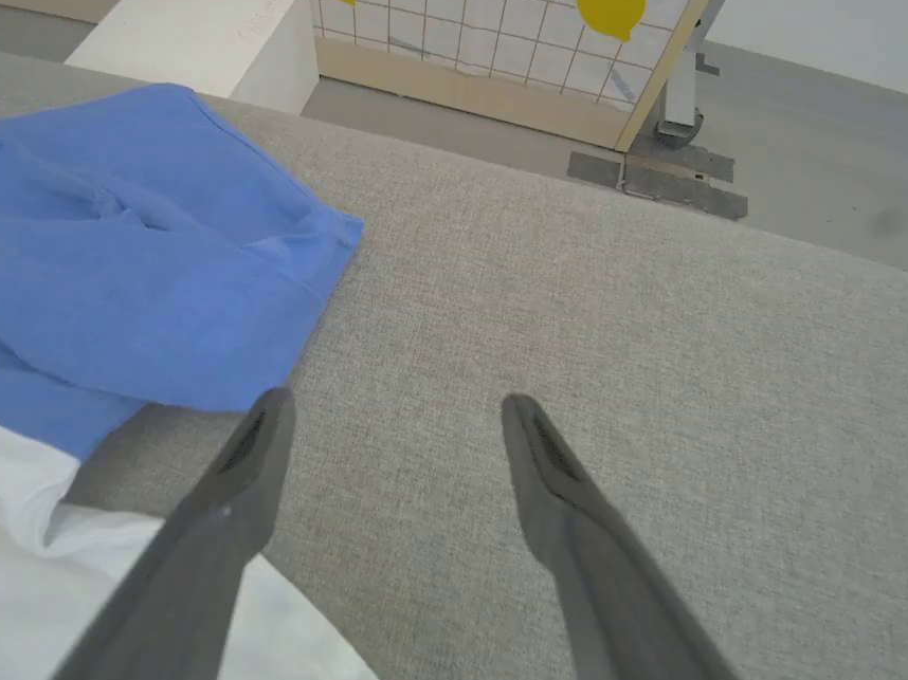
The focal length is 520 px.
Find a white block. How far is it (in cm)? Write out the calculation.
Position in the image: (211, 33)
Opposite edges: (114, 6), (315, 50)
Size in the image = √((315 − 114)² + (50 − 6)²) = 206 px
Actual size ≈ 26.3 cm
Distance from the camera = focal length × actual size ÷ size in the image = 520 × 26.3 ÷ 206 = 66.4 cm
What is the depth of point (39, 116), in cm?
26.2
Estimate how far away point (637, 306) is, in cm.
22.9
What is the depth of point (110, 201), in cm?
21.7
